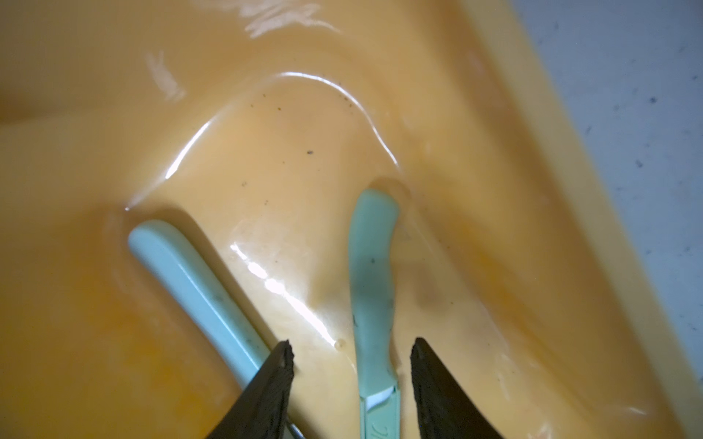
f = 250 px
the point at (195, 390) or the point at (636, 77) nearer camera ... the point at (636, 77)
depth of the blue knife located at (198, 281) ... 4.3 inches
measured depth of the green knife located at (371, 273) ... 4.2 inches
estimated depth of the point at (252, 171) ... 4.1 inches
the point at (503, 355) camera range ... 4.5 inches
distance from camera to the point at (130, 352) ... 4.2 inches
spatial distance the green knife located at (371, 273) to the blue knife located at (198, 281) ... 3.0 inches
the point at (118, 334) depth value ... 4.2 inches
